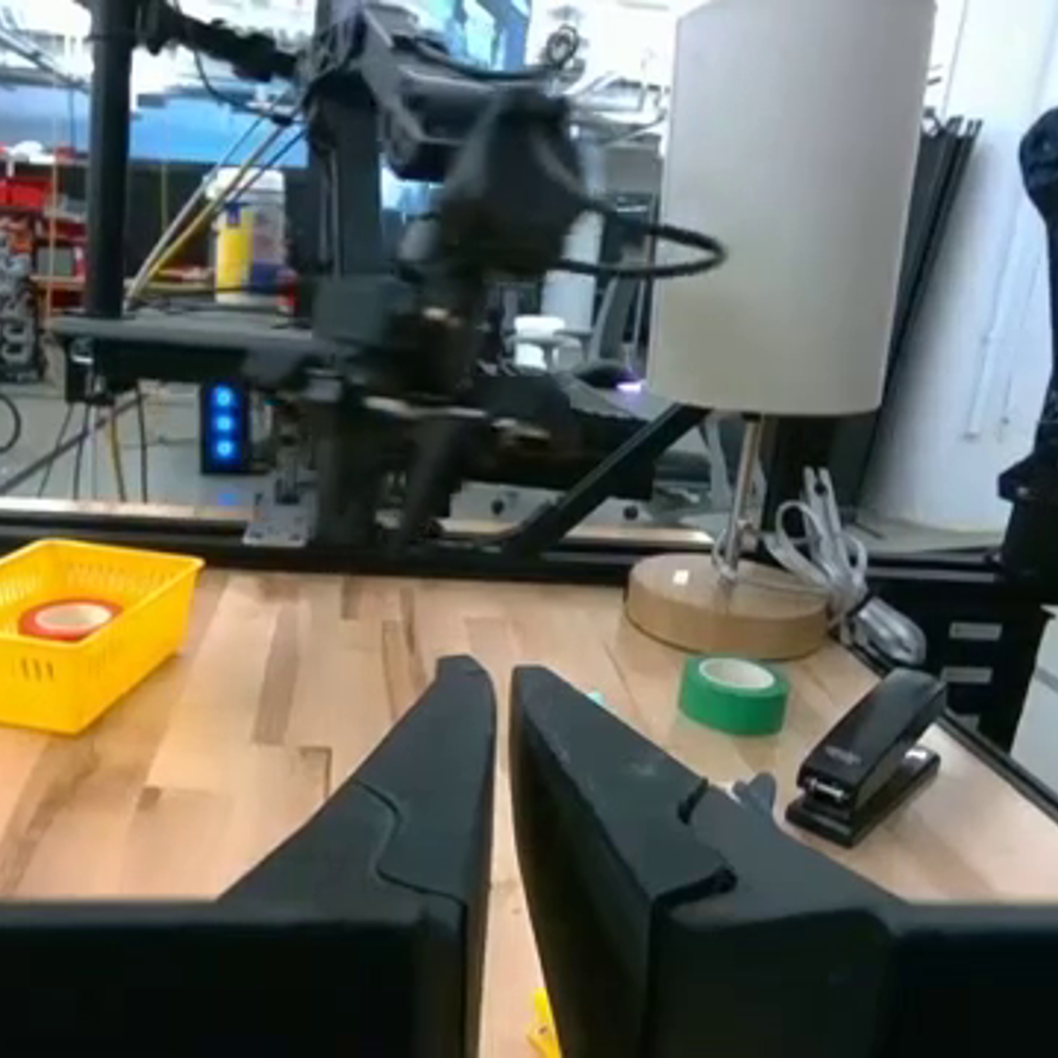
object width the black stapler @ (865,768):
47 mm.
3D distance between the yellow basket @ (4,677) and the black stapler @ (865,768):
410 mm.
